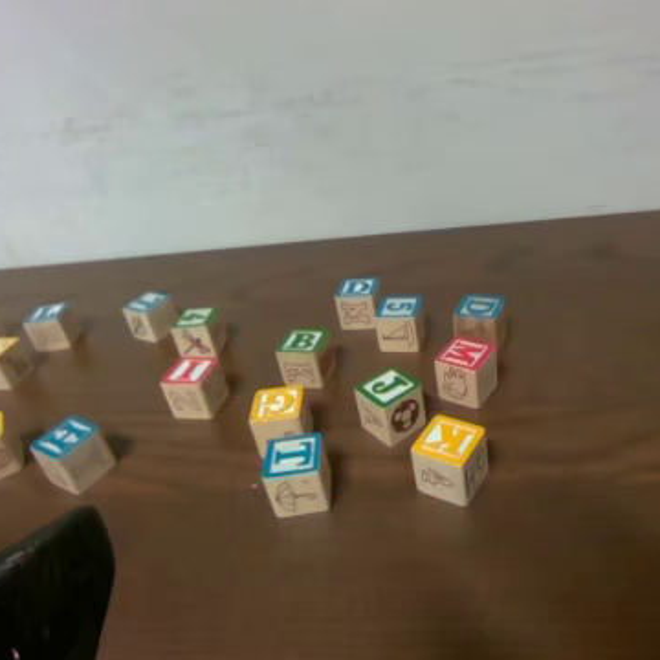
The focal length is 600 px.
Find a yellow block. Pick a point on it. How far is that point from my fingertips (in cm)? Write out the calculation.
Where the fingertips would meet: at (394, 546), depth ≈ 9.5 cm
Yellow block: at (448, 440), depth ≈ 30.6 cm
Forward = object depth - fingertip depth = 30.6 - 9.5 = 21.1 cm
Right of the fingertips ≈ 2.7 cm
Down from the fingertips ≈ 2.3 cm
Distance = √(forward² + right² + down²) = √(21.1² + 2.7² + 2.3²) = 21.4 cm
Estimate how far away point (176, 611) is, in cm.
27.8
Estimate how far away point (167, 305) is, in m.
0.499
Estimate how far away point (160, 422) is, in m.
0.405
